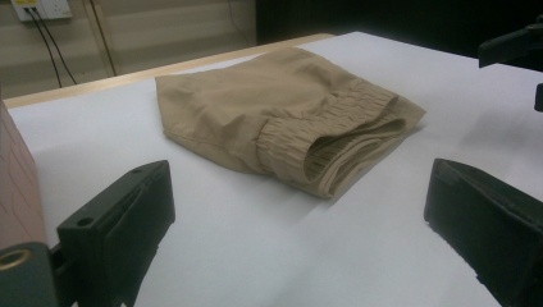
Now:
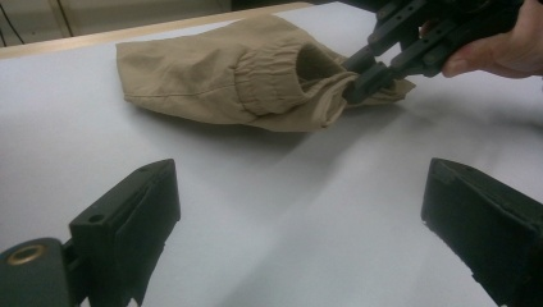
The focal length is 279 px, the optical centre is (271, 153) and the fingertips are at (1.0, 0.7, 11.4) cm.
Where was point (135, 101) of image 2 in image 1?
[172, 138]
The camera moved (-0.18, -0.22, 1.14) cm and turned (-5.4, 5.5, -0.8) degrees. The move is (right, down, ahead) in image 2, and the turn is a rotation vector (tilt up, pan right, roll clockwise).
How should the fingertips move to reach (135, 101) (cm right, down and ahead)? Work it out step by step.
Match in image 1: (172, 138)
Lens distortion: small
Without the rotation = (172, 138) rotated by (5.4, -5.5, 0.8) degrees = (140, 109)
Shift in y = 109 − 101 = 8 px, too small to triangulate
Depth by eye ≈ 24.7 cm
Right of the camera ≈ -12.2 cm
Down from the camera ≈ -4.7 cm
From the fingertips = (right, down, depth) − fingertips = (-12.2, -4.7, 24.7) − (1.0, 0.7, 11.4) = (-13.2, -5.4, 13.3) cm
Between the fingers? no
